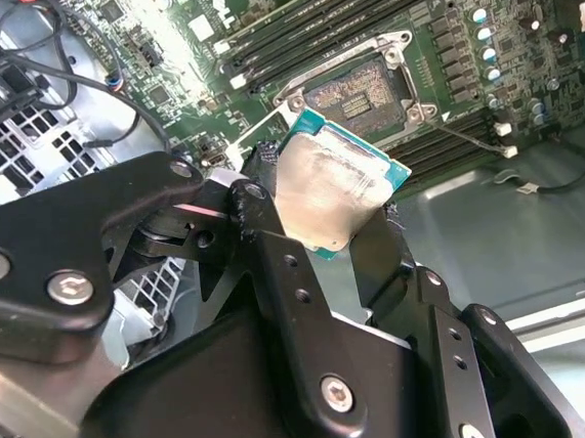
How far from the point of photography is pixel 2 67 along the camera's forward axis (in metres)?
0.23

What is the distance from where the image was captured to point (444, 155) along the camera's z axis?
31.2 centimetres

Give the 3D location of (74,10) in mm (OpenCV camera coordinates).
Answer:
(-138, -132, 256)

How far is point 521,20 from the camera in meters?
0.25

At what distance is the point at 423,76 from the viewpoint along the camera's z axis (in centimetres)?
27.8

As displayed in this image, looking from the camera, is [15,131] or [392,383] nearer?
[392,383]

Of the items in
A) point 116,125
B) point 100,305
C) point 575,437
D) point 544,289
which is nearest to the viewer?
point 100,305

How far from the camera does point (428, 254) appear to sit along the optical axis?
280 mm

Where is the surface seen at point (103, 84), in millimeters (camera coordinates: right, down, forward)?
(-133, -95, 285)

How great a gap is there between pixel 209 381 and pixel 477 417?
4.8 cm

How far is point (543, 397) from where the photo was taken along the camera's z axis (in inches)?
3.49

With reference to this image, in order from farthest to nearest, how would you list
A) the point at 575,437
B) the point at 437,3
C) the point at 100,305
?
1. the point at 437,3
2. the point at 575,437
3. the point at 100,305

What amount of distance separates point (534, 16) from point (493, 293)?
0.578ft

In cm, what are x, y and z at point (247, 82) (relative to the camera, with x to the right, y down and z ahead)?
(-3.0, -9.2, 27.5)

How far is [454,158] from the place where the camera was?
313mm

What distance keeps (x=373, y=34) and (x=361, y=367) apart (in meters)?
0.24

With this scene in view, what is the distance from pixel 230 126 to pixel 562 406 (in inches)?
10.44

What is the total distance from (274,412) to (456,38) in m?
0.27

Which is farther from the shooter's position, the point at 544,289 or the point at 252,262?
the point at 544,289

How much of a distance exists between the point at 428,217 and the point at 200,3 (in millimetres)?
218

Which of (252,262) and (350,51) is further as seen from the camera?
(350,51)

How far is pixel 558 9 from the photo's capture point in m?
0.25

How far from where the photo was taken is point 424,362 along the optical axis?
0.08 metres
